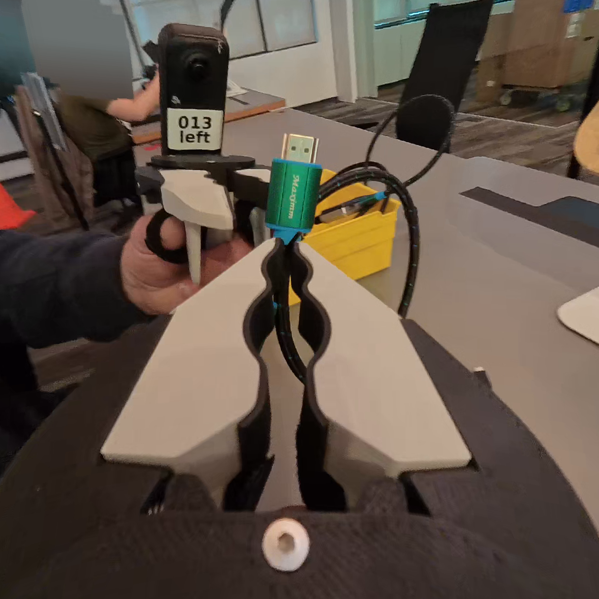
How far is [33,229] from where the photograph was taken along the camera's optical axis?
2.881m

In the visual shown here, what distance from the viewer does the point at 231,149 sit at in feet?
4.367

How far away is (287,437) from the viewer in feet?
1.209

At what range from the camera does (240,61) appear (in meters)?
4.631

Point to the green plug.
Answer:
[292,196]

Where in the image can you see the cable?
[410, 220]

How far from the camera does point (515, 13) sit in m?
3.311

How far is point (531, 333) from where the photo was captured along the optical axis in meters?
0.433

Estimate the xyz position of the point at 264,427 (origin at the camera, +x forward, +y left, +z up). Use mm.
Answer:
(75, 7, -25)

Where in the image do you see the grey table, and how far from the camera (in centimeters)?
(519, 319), 45.1 centimeters

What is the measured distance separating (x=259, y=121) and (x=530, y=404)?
163.7 centimetres

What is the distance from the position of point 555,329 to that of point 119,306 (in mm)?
452

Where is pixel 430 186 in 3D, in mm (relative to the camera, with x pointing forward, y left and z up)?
(795, -269, 236)

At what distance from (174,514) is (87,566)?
11 mm

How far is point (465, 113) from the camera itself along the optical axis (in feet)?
12.459

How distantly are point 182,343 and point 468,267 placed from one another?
0.532 meters

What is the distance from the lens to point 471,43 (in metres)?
1.114
